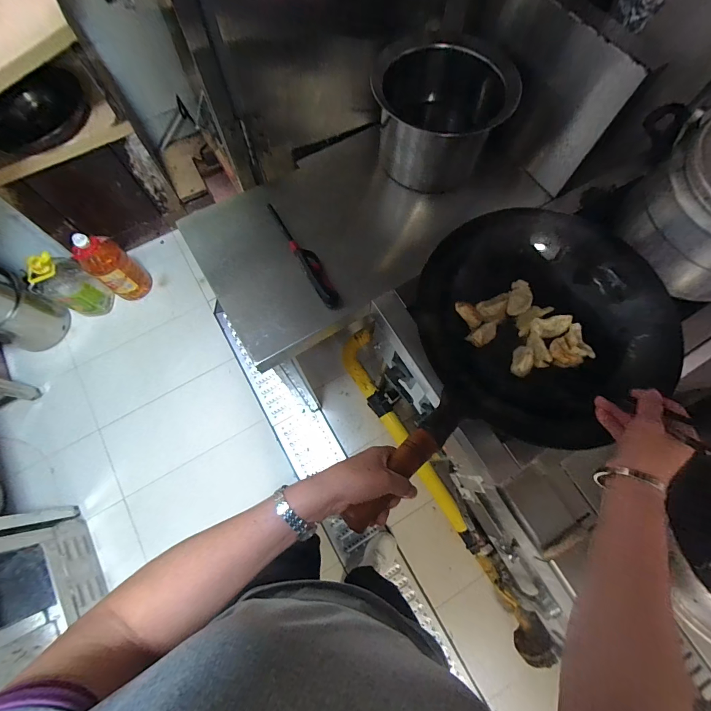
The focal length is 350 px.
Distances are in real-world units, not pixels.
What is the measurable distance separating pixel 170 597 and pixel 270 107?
2.651 feet

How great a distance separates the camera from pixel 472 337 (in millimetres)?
606

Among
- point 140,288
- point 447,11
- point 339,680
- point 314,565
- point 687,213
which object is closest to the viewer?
point 339,680

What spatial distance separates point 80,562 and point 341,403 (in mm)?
1014

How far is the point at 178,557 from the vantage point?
0.316 metres

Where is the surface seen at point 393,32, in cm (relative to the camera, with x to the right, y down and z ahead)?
(8.0, -67.6, 72.7)

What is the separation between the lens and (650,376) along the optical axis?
522 millimetres

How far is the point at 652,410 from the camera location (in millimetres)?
380

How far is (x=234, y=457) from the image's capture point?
1.318 meters

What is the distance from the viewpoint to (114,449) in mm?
1328

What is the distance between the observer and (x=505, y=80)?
67.0cm

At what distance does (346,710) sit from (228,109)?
84.2 cm

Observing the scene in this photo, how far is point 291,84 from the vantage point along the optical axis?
0.680 m

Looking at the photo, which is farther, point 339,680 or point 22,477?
point 22,477

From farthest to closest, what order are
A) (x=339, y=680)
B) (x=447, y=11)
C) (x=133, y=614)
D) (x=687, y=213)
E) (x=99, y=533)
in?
(x=99, y=533)
(x=447, y=11)
(x=687, y=213)
(x=133, y=614)
(x=339, y=680)

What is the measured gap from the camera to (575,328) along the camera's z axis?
24.27 inches

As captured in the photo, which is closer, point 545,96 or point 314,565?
point 545,96

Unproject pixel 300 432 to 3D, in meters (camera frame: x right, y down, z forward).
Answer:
(-0.216, 0.303, 1.364)

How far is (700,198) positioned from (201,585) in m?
0.840

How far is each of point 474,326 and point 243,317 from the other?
43.4 cm

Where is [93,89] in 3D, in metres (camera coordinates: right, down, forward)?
(-0.852, -0.862, 1.126)

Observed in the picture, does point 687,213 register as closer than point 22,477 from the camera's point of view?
Yes

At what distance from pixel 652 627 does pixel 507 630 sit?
107.2 centimetres
